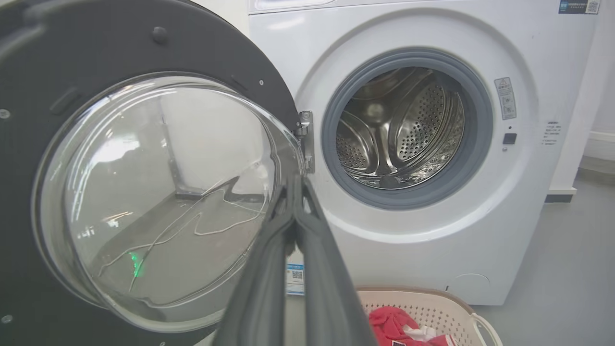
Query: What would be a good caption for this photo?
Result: A gripper in front of a washing machine with its round door swung open.
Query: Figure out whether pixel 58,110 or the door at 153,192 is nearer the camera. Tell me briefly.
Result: Pixel 58,110 is closer to the camera.
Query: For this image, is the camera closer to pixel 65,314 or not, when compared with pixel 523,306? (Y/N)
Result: Y
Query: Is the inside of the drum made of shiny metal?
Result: Yes, the drum is shiny metal with small holes in it.
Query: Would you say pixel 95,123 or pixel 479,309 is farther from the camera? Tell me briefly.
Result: I think pixel 479,309.
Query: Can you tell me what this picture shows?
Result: A dark gripper reaches toward an open white front-loading washing machine, with a pale laundry basket holding red and white fabric on the floor below it.
